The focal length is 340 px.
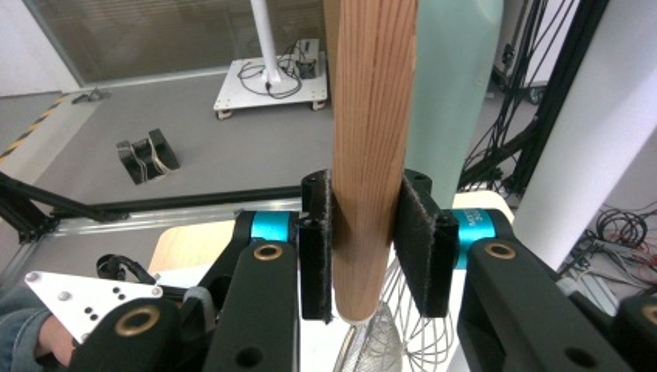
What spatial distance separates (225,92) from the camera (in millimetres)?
2049

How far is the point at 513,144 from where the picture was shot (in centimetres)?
123.0

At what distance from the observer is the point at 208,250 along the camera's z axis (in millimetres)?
549

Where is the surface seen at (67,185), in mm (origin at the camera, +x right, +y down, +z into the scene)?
(-1298, 2, 1660)

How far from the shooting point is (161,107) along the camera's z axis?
212.6cm

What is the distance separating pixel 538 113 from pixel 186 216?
1.418 meters

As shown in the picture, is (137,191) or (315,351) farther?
(137,191)

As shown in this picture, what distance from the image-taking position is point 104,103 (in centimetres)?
224.6

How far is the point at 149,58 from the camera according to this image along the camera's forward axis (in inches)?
93.07

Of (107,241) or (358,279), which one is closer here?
(358,279)

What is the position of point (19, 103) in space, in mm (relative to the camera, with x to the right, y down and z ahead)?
(-2190, -579, 2369)

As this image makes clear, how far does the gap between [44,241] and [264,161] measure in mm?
986

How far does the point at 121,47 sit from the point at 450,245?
283.2 cm

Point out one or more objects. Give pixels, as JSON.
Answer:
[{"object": "whisk", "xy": [420, 330]}]

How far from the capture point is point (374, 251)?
100mm

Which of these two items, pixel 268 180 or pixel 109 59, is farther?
pixel 109 59

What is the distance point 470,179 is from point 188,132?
1.491 metres

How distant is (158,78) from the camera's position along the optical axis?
244.2cm
